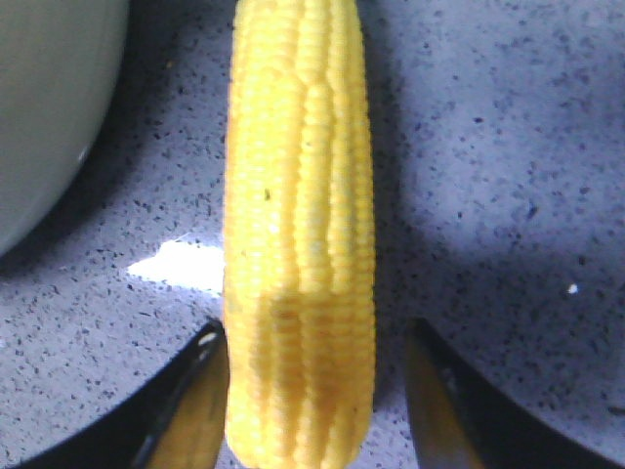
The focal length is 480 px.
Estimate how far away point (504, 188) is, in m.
0.157
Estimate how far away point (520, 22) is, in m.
0.155
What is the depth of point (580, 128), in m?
0.152
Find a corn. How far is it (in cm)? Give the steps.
Pixel: (298, 224)
Opposite edges: (224, 234), (373, 234)
Span in pixels = 373 - 224 = 149 px
Real span ≈ 4.3 cm
Distance from the camera = focal length × real span / span in pixels = 480 × 4.3 / 149 = 13.9 cm
